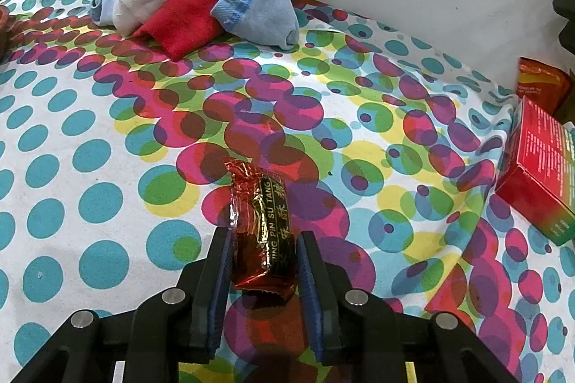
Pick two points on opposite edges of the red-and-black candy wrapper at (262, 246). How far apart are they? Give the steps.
Actual size ≈ 5.3 cm
Opposite edges: (258, 167), (266, 296)
Apparent size = √((266 - 258)² + (296 - 167)²) = 129 px
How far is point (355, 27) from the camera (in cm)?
27.3
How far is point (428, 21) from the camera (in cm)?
25.3
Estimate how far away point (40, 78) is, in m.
0.200
